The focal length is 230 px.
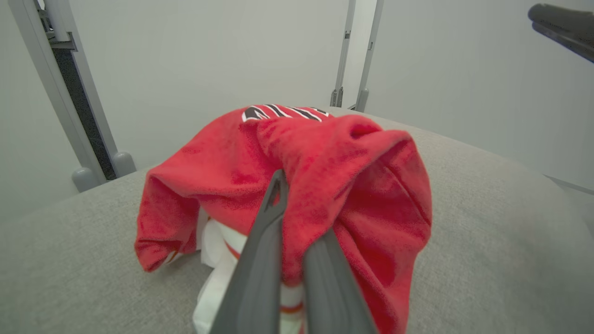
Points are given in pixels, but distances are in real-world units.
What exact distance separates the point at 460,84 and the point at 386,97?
0.978 ft

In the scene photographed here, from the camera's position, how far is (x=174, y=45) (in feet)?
1.733

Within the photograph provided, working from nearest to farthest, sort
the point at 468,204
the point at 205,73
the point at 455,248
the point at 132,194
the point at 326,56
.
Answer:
the point at 455,248 → the point at 132,194 → the point at 468,204 → the point at 205,73 → the point at 326,56

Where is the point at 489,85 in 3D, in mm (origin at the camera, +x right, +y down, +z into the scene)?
(681, -329, 772)

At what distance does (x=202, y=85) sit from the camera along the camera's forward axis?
617 millimetres

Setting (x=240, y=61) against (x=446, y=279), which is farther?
(x=240, y=61)

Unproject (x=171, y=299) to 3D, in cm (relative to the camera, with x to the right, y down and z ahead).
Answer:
(-8.5, 8.2, 14.7)

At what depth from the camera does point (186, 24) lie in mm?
529

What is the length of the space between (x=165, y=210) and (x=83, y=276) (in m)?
0.086

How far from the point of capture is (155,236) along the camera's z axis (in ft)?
0.476

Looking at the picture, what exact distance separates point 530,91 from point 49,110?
4.207 feet

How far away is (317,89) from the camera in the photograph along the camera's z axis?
1015 millimetres

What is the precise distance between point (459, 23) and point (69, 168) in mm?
1215

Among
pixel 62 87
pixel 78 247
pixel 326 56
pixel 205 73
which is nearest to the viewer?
pixel 78 247

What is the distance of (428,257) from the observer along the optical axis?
19.6 cm

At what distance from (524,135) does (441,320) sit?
95.0 centimetres

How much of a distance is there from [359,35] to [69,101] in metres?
1.075

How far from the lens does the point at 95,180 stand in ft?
1.560

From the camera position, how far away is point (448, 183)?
0.981 ft

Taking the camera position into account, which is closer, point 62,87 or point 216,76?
point 62,87

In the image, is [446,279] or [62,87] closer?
[446,279]

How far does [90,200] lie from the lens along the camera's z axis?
0.759 ft

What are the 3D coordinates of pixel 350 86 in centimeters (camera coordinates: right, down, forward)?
(27.3, -47.4, 116.8)
